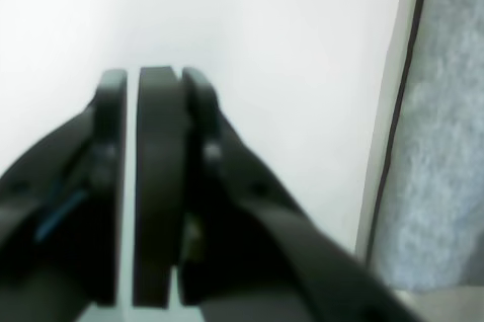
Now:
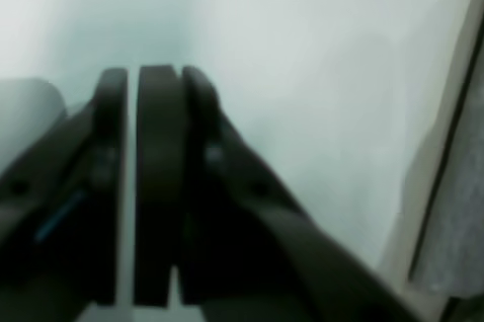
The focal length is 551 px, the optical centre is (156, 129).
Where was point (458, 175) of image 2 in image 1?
[398, 175]
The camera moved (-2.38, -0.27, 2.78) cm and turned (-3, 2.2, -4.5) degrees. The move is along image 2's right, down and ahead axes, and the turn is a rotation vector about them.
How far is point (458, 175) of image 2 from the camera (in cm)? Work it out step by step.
In image 1: (398, 175)
Lens distortion: small
With the camera's turn undone = (398, 175) rotated by (3, -2.2, 4.5) degrees = (369, 163)
Parallax in x = 369 − 458 = -89 px
Pixels from centre = 369 − 156 = 213 px
Depth = (focal length × move right − pixels from centre × move ahead) / parallax = (551 × (-2.38) − 213 × 2.78) / (-89) = (-1311.38 − 592.14) / (-89) = -1903.52 / (-89) = 21.4 cm
